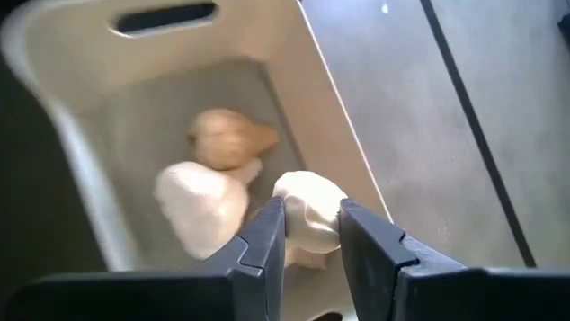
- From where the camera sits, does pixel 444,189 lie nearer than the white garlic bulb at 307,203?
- nope
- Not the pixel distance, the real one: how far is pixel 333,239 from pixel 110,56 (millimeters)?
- 161 mm
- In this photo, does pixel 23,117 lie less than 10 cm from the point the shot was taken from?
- nope
